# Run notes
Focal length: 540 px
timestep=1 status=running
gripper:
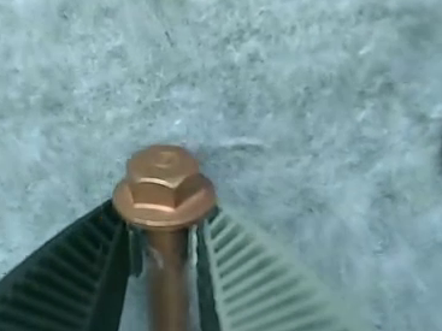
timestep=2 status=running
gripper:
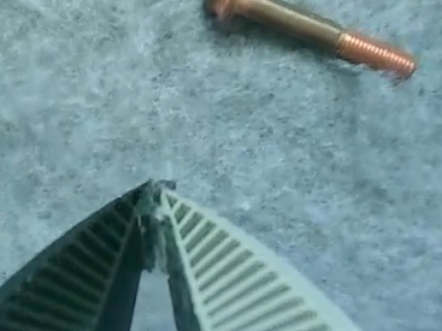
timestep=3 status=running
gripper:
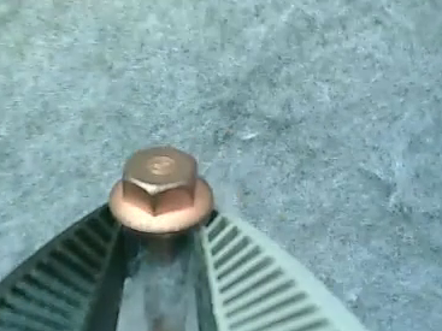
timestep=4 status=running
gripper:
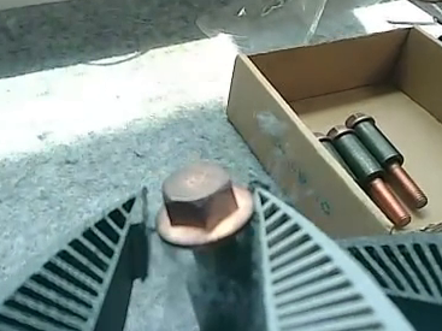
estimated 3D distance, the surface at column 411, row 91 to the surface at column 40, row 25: 11.4 inches
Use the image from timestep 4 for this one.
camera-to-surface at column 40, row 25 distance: 16.5 inches
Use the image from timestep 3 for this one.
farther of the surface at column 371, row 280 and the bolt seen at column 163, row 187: The surface at column 371, row 280
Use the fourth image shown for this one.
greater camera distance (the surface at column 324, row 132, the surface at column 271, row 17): The surface at column 271, row 17
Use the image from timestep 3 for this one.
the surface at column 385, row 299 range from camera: 9.9 inches
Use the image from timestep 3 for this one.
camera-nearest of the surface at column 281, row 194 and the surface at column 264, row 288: The surface at column 264, row 288
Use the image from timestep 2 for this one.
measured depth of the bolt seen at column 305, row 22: 6.9 inches
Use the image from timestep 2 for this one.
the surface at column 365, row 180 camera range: 7.8 inches
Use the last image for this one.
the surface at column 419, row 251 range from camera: 5.3 inches
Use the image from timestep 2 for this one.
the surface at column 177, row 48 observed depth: 7.2 inches
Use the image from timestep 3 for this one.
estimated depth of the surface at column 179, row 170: 4.2 inches
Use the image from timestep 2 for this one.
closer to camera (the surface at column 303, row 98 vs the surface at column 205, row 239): The surface at column 205, row 239
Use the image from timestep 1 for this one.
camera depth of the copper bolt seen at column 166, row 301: 4.8 inches
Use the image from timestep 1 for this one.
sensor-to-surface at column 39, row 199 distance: 5.0 inches
